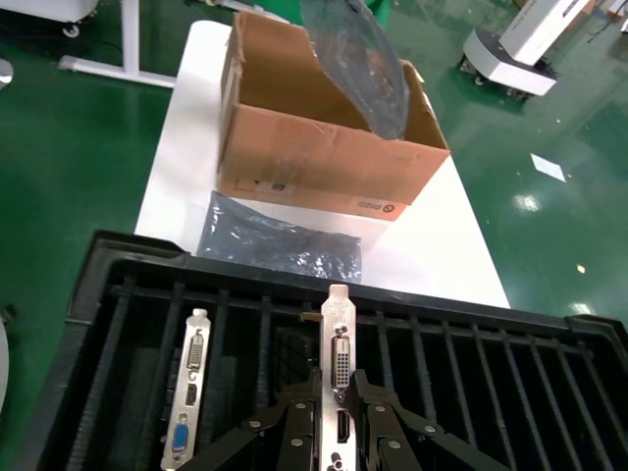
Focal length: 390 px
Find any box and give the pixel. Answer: column 315, row 147
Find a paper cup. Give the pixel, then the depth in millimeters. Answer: No paper cup in this image.
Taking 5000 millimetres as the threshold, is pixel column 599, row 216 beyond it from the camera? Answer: No.
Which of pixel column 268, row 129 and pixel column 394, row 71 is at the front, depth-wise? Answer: pixel column 394, row 71
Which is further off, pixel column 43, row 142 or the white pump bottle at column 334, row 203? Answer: No white pump bottle in view.
